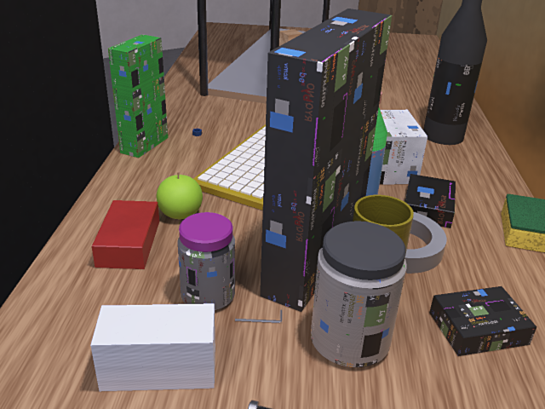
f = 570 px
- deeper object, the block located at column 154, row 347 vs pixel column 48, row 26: pixel column 48, row 26
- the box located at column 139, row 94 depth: 0.911 metres
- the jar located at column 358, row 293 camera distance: 0.527 metres
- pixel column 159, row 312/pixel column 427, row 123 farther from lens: pixel column 427, row 123
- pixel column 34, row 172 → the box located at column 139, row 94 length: 0.617 metres
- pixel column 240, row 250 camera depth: 0.747 metres
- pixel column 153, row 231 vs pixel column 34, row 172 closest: pixel column 153, row 231
